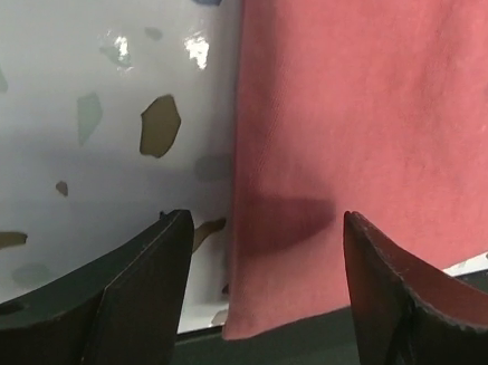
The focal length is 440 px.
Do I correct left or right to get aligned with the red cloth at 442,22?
right

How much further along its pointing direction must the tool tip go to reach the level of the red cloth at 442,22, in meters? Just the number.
0.051

